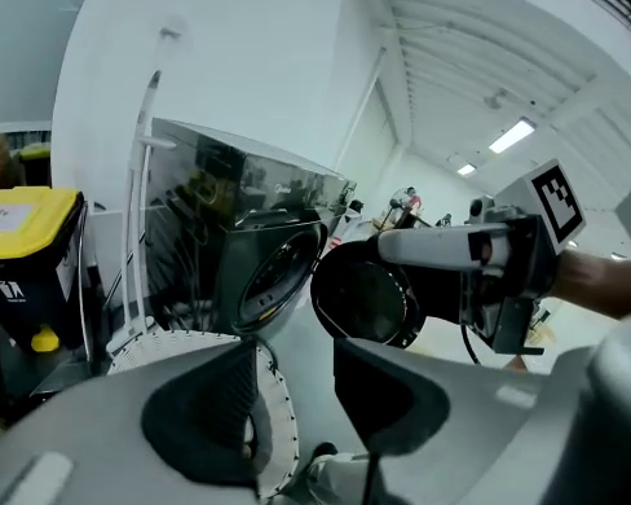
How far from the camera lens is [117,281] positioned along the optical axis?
1.808 feet

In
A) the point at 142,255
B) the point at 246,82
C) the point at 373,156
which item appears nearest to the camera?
the point at 142,255

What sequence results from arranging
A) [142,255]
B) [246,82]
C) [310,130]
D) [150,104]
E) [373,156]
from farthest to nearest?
[373,156]
[310,130]
[246,82]
[142,255]
[150,104]

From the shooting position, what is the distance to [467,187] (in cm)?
465.5

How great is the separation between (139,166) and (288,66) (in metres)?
1.181

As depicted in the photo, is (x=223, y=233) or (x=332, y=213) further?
(x=332, y=213)

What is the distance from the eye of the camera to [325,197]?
0.532m

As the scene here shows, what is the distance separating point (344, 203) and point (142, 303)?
2.450 ft

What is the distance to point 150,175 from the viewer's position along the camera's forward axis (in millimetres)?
459

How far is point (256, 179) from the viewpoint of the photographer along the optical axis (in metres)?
0.301

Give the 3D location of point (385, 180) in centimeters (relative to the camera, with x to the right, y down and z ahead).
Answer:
(201.7, -200.6, 523.5)

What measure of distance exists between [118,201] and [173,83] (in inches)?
22.68

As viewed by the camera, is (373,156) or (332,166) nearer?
(332,166)

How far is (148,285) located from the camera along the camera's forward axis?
682 mm

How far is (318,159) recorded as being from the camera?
1861mm

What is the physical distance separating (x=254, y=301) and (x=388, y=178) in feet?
18.258

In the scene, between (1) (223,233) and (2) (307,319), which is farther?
(2) (307,319)

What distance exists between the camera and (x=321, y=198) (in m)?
0.513

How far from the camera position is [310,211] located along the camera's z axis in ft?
1.663

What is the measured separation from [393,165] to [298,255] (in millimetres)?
5357

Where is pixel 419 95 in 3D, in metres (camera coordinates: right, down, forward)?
(1.778, -2.534, 2.517)

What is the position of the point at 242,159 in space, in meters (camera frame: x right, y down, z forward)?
(-0.109, -0.142, 0.265)

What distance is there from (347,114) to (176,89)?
1747 millimetres
